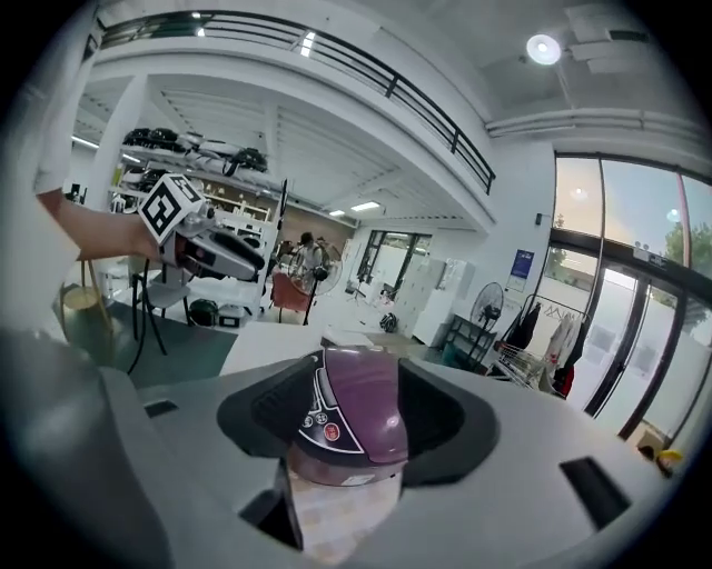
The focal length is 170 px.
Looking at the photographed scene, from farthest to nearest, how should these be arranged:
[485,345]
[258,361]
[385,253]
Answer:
[385,253], [485,345], [258,361]

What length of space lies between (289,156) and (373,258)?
3.90 metres

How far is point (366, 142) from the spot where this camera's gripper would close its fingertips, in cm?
209.0

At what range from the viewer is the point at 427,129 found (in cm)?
183.3

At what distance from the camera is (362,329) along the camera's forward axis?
10.928 feet

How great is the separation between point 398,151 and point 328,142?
1.23 m

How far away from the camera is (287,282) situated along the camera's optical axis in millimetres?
2304

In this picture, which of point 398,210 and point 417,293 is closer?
point 417,293

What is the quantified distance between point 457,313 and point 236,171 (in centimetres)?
371.3

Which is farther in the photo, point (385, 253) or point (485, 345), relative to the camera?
point (385, 253)

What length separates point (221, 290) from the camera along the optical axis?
1515mm

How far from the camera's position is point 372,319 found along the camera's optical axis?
401.2 centimetres

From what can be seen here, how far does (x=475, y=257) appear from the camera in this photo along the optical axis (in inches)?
111.62

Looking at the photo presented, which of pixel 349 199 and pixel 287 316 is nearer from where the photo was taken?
pixel 287 316

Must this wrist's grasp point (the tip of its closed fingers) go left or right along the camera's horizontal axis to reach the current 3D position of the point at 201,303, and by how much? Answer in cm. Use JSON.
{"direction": "left", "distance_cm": 170.7}

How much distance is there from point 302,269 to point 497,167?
14.154 ft

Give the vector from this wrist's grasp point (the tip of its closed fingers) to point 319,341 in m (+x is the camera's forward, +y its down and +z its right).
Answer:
(0.607, 0.220, -0.159)

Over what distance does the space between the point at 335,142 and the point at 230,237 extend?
8.664ft

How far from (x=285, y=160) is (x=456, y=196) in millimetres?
3390

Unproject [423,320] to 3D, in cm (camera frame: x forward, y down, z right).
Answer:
(309.6, 78.1, 128.3)

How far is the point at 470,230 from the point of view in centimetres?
302.0

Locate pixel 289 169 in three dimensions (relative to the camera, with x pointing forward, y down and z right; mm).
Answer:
(3451, -2664, -1612)

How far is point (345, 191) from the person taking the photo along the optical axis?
13.495 ft

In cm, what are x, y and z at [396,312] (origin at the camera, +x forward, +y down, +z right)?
(382.5, 75.6, 91.9)

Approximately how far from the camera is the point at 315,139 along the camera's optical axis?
80.40 inches

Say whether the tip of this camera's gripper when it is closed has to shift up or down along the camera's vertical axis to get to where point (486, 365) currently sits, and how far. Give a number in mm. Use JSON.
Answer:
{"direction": "down", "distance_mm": 1359}

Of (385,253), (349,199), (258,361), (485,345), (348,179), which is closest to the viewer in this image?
(258,361)
